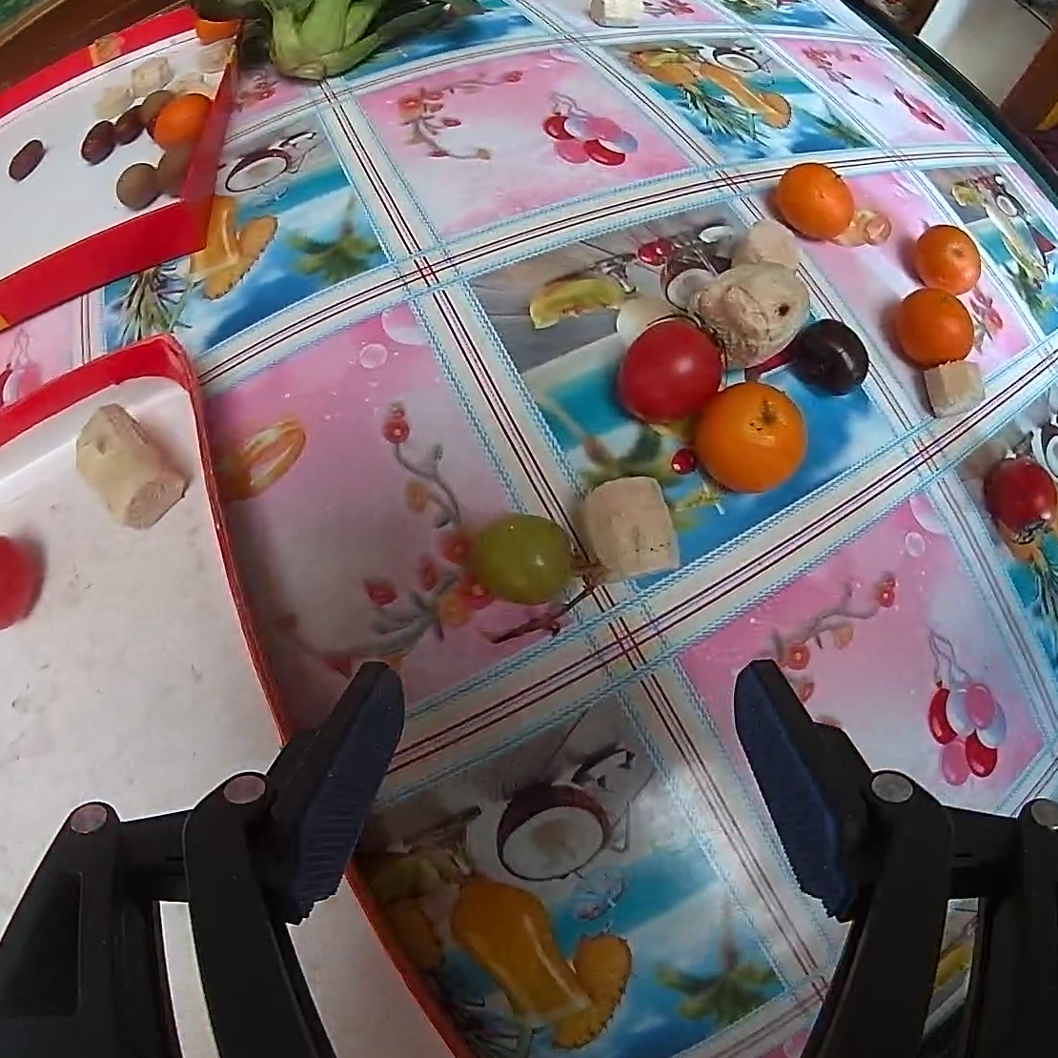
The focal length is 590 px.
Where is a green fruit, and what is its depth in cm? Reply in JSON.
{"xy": [521, 559], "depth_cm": 15.6}
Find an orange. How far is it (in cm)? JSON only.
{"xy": [750, 437], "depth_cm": 16.8}
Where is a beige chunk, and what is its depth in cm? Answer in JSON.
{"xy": [131, 463], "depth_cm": 14.2}
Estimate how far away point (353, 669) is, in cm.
16.3
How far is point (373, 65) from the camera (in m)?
0.244
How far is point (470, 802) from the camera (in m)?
0.155
